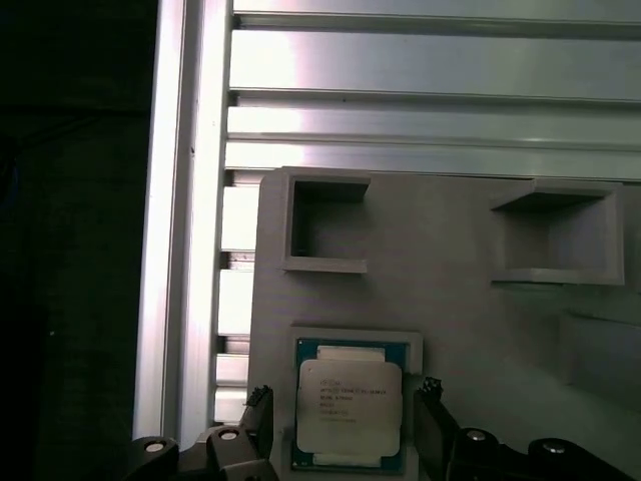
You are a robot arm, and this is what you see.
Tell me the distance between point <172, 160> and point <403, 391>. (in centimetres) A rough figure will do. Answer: 15 centimetres
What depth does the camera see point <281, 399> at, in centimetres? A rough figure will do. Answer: 17 centimetres
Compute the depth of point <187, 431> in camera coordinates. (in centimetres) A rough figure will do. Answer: 19 centimetres
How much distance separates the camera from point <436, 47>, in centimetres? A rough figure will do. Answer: 20 centimetres
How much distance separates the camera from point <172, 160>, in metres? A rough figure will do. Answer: 0.19 metres
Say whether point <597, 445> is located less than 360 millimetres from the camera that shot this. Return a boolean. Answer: True
